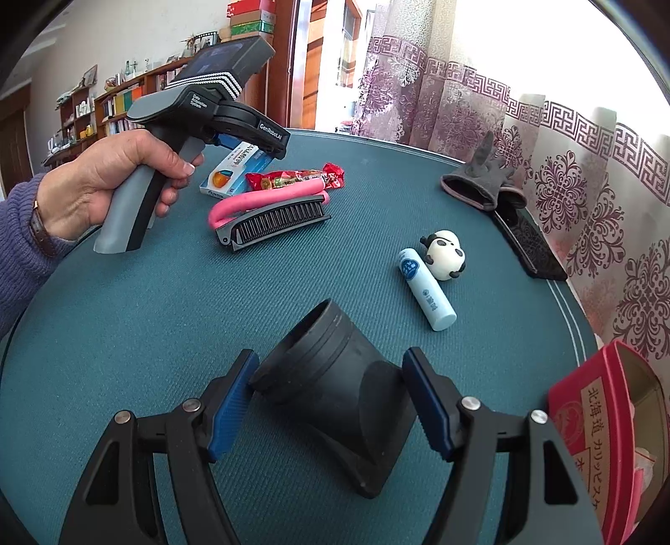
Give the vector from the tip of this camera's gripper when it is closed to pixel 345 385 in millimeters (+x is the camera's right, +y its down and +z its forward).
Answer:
(5, 1, -37)

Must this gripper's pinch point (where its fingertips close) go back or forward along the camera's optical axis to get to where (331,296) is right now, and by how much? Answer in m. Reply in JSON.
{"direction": "forward", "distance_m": 0.047}

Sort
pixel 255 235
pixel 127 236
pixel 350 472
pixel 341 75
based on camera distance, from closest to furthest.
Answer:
1. pixel 350 472
2. pixel 127 236
3. pixel 255 235
4. pixel 341 75

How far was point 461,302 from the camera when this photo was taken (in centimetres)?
18.0

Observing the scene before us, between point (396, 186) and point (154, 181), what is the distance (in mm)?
276

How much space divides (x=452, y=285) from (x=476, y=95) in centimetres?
48.2

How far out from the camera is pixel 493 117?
39.4 cm

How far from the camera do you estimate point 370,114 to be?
0.474 meters

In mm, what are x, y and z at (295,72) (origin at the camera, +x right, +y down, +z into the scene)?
(-205, -1229, 1083)

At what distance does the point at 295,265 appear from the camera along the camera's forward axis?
19.5cm

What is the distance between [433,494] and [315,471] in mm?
61

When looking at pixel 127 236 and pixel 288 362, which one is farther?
pixel 127 236

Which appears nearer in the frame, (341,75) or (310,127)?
(310,127)

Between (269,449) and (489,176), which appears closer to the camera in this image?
(269,449)

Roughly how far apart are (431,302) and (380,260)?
63 mm

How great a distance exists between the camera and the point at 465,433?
0.205 feet

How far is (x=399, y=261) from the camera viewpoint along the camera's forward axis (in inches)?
7.62

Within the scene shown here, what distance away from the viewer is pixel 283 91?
1.135 metres

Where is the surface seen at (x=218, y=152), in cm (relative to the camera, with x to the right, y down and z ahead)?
(-19.7, -23.6, 37.6)

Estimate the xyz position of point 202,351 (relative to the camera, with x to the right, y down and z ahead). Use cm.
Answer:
(-7.7, 3.9, 13.7)

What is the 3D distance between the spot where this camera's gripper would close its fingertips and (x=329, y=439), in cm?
4.3

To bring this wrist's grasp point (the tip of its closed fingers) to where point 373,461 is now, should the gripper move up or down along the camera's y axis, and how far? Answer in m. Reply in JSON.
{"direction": "down", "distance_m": 0.039}

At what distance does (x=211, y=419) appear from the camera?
68 millimetres

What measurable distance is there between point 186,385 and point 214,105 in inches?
7.16

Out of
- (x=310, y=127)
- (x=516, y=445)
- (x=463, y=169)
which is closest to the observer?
(x=516, y=445)

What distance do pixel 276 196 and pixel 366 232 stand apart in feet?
0.287

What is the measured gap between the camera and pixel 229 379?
91 millimetres
